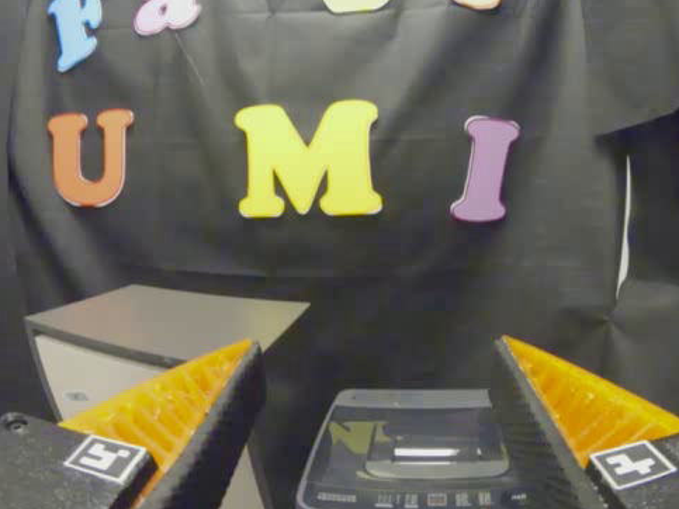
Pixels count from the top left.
Q1. How far does the point at (104,340) lie from the point of view of this shot? (Unit: m) Roughly is fine.
A1. 0.56 m from the camera.

Q2. Please give distance of the point at (329,321) from the point at (534,104). (Unit: m) Roughly is fine.
A2. The distance is about 0.83 m.

Q3. Guess how far the point at (534,104) is from the lens. (Unit: m) Roughly is fine.
A3. It's 0.99 m away.

Q4. is the point at (474,402) closer than 0.36 m to the camera
True or false?
A4. false

Q5. How far does the point at (329,321) lie from the point of view of this shot? (Unit: m) Roughly is fine.
A5. Close to 1.19 m.

Q6. What depth would a depth sensor at the camera report for the point at (503,266)? (Unit: m) Roughly is fine.
A6. Roughly 1.09 m from the viewpoint.

Q7. From the camera, how far is the point at (190,76)? (Unit: m) Roughly is fine.
A7. 1.09 m or so.

Q8. From where this photo was taken, how far away is the point at (529,7)? (Unit: m) Roughly is fine.
A8. Roughly 0.93 m.

